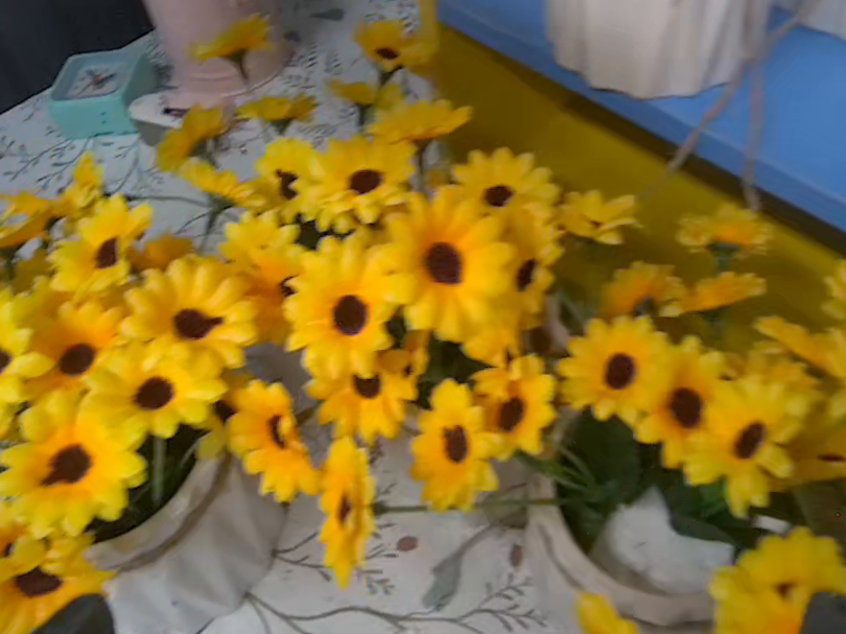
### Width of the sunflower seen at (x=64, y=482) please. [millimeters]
34 millimeters

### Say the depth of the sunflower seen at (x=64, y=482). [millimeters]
196 millimeters

